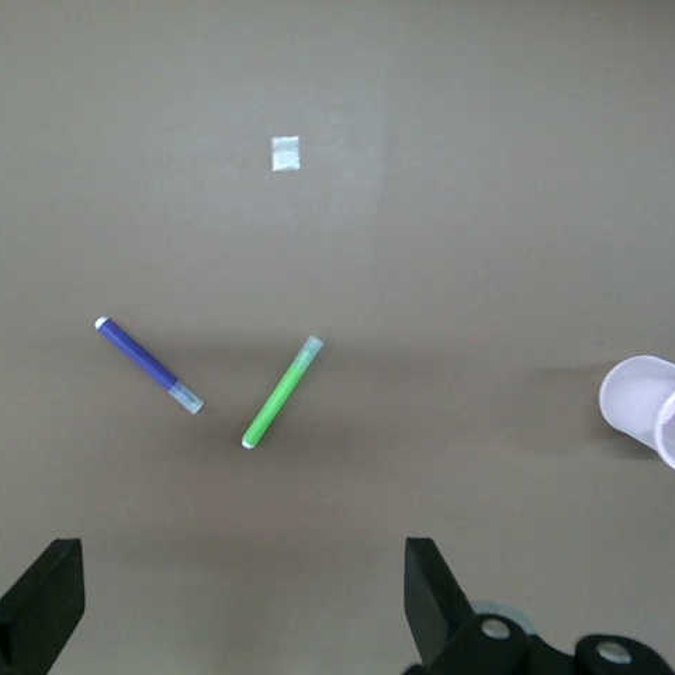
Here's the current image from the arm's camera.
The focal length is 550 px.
Does a push to the left in the image carry the purple pen at (104, 326) away from or toward the green pen at (305, 357)?

Away from.

Suppose an object were set at the exact midpoint of the purple pen at (104, 326) and the green pen at (305, 357). Would it show up left of the purple pen at (104, 326) in the image?

No.

